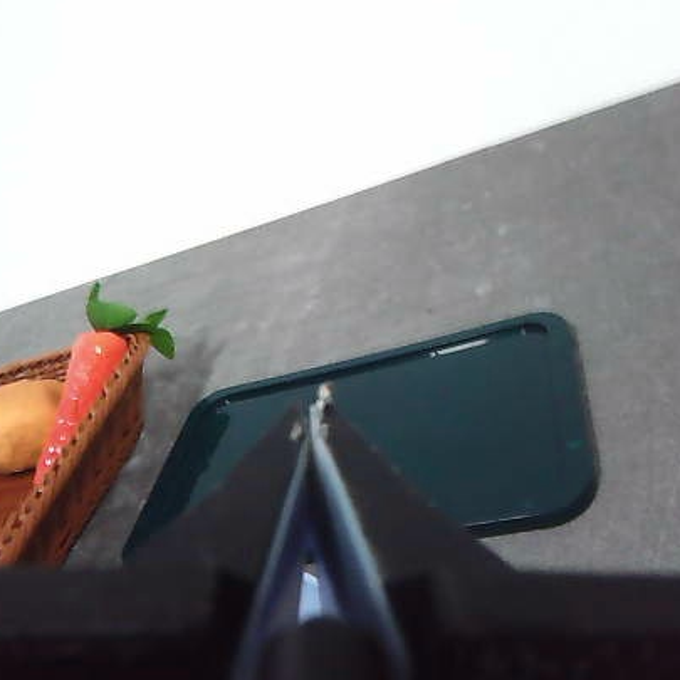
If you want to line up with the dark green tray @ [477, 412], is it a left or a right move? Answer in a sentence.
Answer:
In the photo, the dark green tray @ [477, 412] is found to the right of the gripper.
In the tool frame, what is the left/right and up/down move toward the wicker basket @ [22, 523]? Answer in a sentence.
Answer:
To line the gripper up with the wicker basket @ [22, 523] in its own frame, it should move 15.6 cm to the left and 20.0 cm down.
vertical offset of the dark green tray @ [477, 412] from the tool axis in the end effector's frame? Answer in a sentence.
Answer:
For the arm to point straight at the dark green tray @ [477, 412], its up/down shift in the gripper's frame is 15.0 cm down.
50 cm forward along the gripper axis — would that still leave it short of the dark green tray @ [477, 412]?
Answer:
no
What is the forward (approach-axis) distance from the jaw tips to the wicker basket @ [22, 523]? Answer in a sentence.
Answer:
Ignoring sideways offset, the wicker basket @ [22, 523] is ahead of the fingertips along the approach axis by 23.0 cm.
